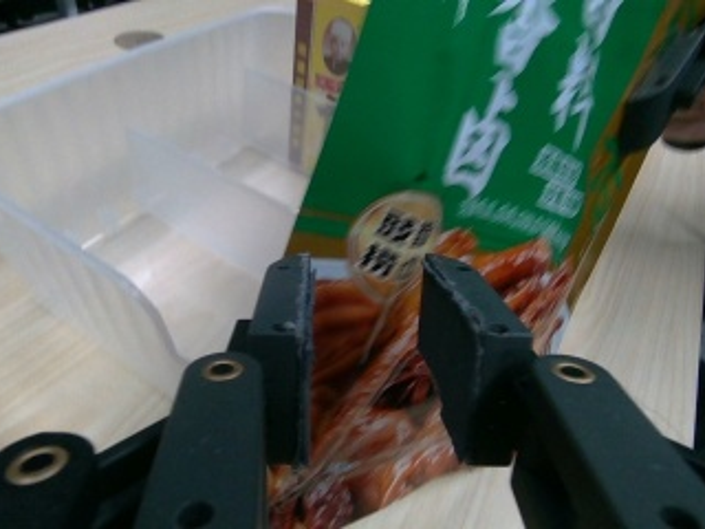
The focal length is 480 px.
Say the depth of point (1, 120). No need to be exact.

19 centimeters.

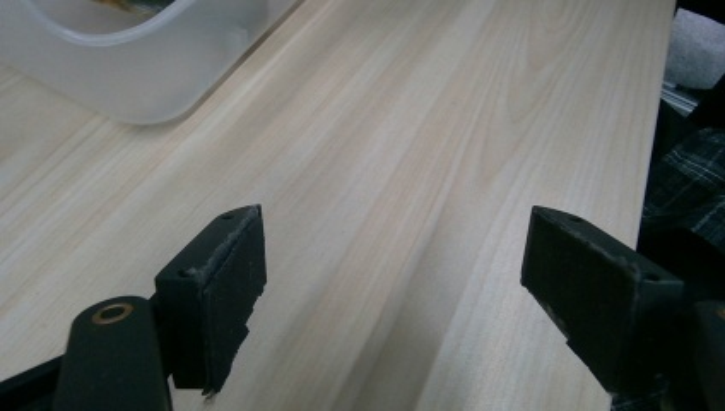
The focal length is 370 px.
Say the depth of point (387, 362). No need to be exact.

13 centimeters.

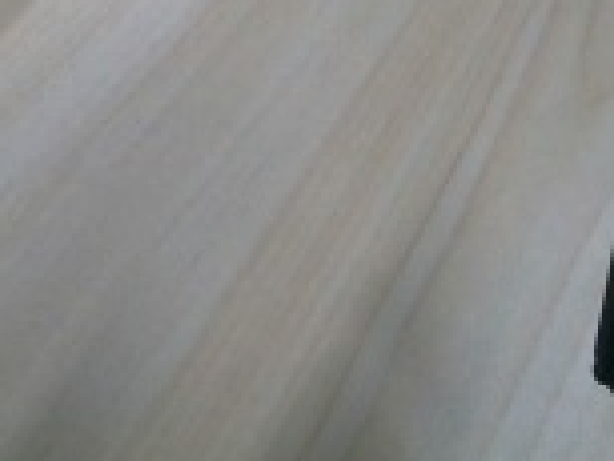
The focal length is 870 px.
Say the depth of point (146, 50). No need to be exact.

15 centimeters.

